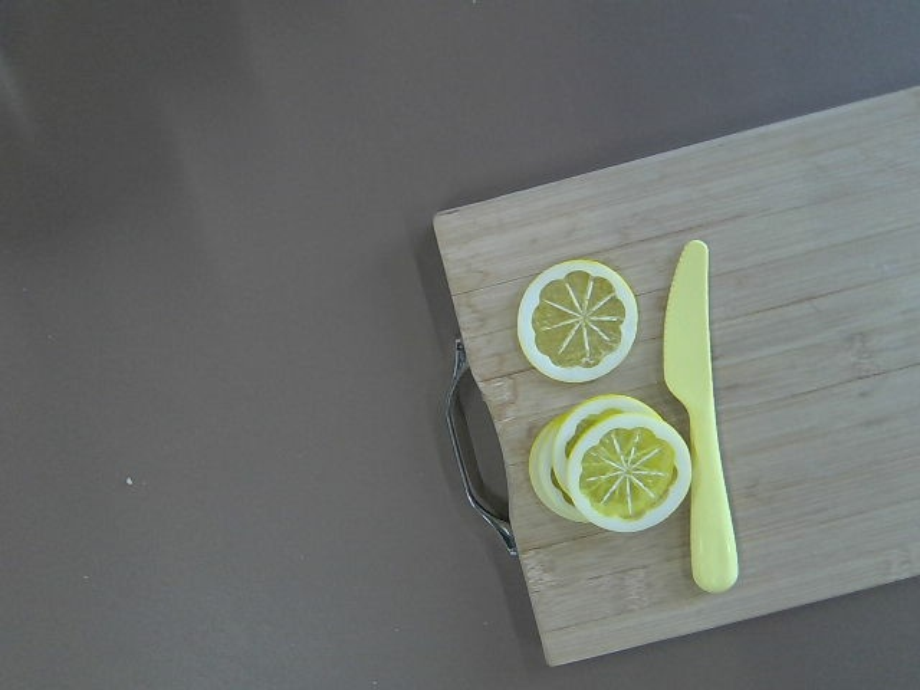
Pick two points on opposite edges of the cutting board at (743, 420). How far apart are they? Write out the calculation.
Real size ≈ 23.3 cm
Edge pixels: (674, 151), (791, 606)
Size in pixels = √((791 − 674)² + (606 − 151)²) = 470 px
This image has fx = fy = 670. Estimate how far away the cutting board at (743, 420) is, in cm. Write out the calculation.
Depth = focal length × real size / size in pixels = 670 × 23.3 / 470 = 33.2 cm
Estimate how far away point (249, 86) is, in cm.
32.7
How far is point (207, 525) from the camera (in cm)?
34.9
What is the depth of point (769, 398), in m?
0.325
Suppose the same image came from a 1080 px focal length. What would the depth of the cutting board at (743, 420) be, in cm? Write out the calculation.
Depth = focal length × real size / size in pixels = 1080 × 23.3 / 470 = 53.5 cm
